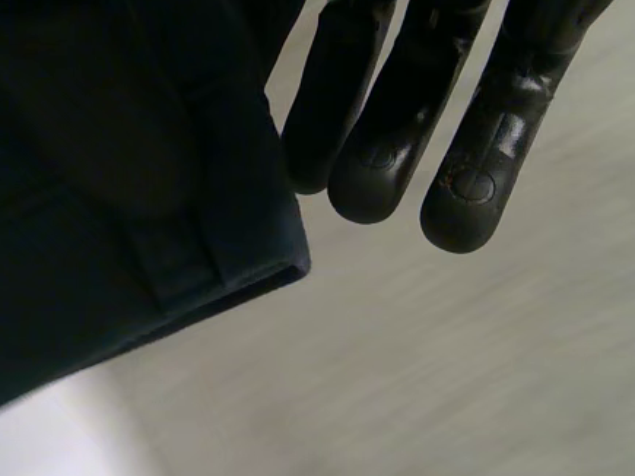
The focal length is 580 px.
Along the camera's viewing axis, the spot at (x=498, y=313) is 55 cm out.
Along the camera's viewing axis, the spot at (x=295, y=83) is 57 cm out.
Along the camera's viewing axis, the spot at (x=583, y=231) is 53 cm out.
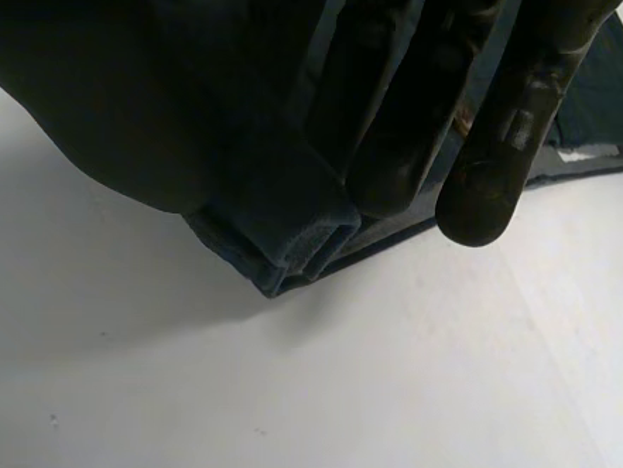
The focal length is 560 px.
Along the camera's viewing axis, the spot at (x=599, y=236) is 31 cm out.
Along the camera's viewing axis, the spot at (x=127, y=259) is 15 cm out.
Along the camera's viewing axis, the spot at (x=177, y=359) is 15 cm out.
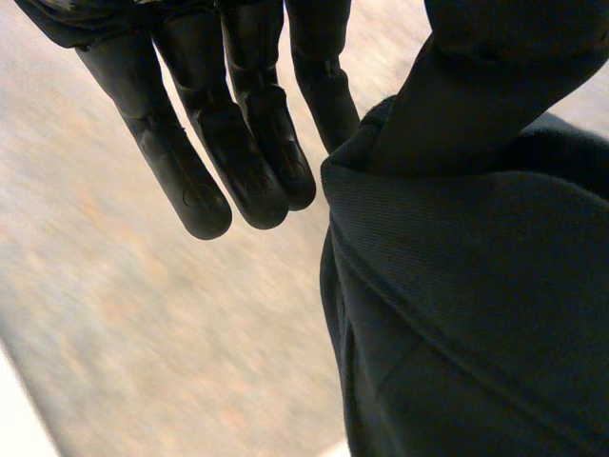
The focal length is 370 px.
Along the camera's viewing axis, the spot at (x=214, y=291) is 73 cm out.
Along the camera's viewing axis, the spot at (x=157, y=318) is 71 cm out.
Along the camera's viewing axis, the spot at (x=12, y=268) is 69 cm out.
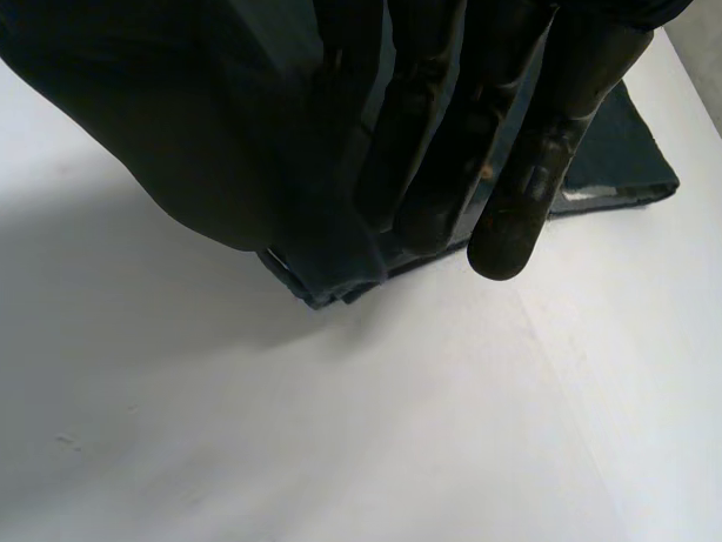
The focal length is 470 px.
Along the camera's viewing axis, the spot at (x=178, y=479) is 14 cm out.
Along the camera's viewing axis, the spot at (x=126, y=220) is 15 cm out.
Along the camera's viewing axis, the spot at (x=68, y=328) is 13 cm out.
